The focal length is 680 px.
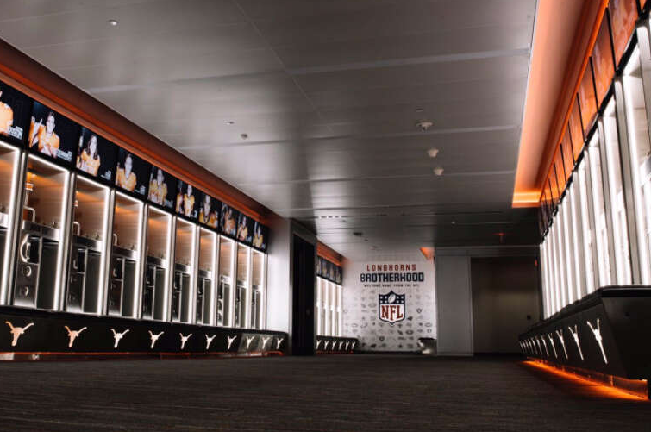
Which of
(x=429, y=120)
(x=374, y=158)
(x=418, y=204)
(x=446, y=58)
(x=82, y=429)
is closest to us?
(x=82, y=429)

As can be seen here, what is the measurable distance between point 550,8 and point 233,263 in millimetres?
8372

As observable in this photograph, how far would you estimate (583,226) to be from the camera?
8108 millimetres

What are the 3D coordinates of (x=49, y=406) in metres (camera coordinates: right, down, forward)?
(-0.89, 0.62, 2.16)

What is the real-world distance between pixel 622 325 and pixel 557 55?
523cm

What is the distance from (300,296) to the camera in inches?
666

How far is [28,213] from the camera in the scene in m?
7.72

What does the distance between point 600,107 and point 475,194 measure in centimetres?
718

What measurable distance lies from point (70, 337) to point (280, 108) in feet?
12.0

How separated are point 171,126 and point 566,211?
5.45 metres

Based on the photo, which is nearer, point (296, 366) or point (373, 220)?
point (296, 366)

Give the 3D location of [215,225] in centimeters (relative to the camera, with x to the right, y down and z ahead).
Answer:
(-201, 17, 1224)

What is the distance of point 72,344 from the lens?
7.61m

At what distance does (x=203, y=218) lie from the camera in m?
11.8

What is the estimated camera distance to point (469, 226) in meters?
16.5

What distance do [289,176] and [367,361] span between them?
10.8 feet

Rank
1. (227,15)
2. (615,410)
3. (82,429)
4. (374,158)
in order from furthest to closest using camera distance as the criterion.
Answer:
(374,158) > (227,15) > (615,410) > (82,429)

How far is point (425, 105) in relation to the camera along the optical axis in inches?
327

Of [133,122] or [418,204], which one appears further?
[418,204]

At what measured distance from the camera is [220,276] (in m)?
12.8

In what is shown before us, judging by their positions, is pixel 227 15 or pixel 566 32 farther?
pixel 566 32

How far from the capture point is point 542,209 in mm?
12960

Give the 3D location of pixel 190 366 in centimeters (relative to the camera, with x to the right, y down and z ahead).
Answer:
(-129, 144, 651)
